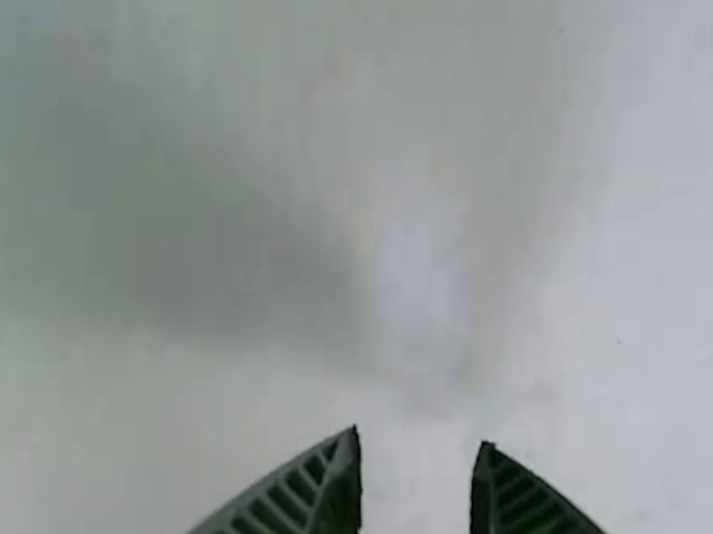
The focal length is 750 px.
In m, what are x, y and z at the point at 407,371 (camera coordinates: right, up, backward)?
(0.010, -0.021, -0.149)

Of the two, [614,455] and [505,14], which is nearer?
[505,14]

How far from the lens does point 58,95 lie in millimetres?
135

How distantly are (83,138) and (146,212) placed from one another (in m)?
0.016

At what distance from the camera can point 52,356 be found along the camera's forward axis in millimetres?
151

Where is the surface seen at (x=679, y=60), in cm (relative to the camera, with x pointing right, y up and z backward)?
(5.4, 3.5, -12.7)

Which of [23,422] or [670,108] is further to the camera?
[23,422]

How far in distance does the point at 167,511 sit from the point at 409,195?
87 millimetres

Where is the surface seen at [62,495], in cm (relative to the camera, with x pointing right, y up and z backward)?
(-6.3, -4.9, -16.2)

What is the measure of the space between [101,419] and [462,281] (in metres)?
0.079

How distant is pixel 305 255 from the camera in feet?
0.465

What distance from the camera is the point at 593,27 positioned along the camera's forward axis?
12.7 cm

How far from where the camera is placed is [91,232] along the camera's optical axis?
14.2cm

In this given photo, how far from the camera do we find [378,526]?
6.34 inches

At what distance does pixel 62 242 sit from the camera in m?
0.143

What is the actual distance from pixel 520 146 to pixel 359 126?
29mm

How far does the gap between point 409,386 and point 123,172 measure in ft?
0.221

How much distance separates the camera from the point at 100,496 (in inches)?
6.36

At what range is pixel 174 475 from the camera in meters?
0.159

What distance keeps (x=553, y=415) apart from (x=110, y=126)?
0.101 metres

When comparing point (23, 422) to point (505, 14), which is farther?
point (23, 422)
